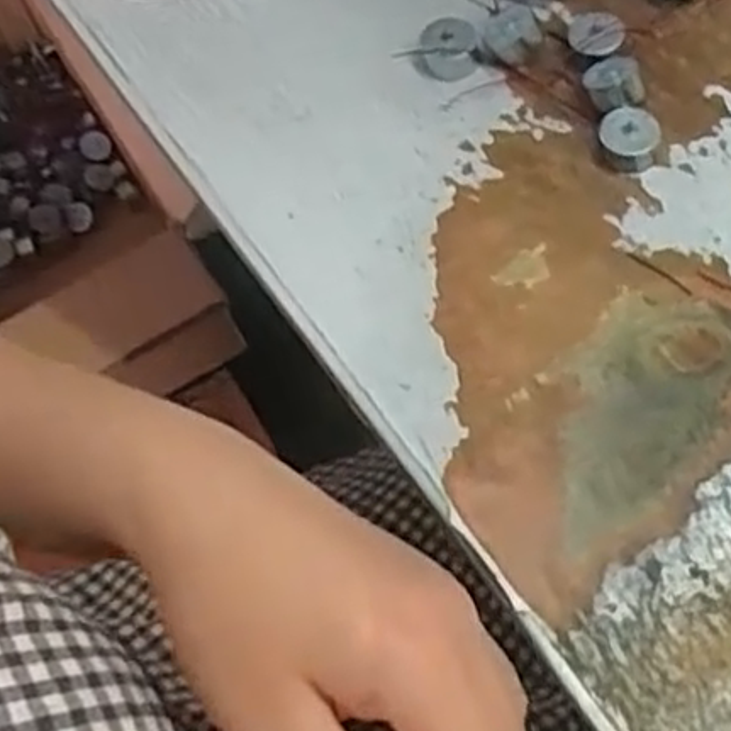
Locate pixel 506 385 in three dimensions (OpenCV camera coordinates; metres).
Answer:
(0.051, 0.007, 0.373)

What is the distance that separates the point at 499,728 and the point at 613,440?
4.15 inches

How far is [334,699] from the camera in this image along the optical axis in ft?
0.947

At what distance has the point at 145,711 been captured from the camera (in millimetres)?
307

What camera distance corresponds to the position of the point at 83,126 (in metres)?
0.918

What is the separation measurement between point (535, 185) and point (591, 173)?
0.023 metres

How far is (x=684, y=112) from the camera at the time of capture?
1.326 feet

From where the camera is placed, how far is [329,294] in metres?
0.406

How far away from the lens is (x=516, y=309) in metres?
0.385

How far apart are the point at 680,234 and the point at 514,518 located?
0.409 feet

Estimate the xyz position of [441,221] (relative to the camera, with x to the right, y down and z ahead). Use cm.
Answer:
(3.0, -5.6, 40.6)

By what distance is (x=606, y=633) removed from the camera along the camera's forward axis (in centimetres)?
33.1

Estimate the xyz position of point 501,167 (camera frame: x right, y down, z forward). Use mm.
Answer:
(54, -79, 412)

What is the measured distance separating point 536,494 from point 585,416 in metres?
0.033

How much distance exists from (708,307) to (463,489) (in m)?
0.111

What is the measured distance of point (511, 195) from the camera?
406 mm

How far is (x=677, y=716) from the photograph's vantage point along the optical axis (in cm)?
31.7

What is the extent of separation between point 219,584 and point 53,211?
2.186 ft
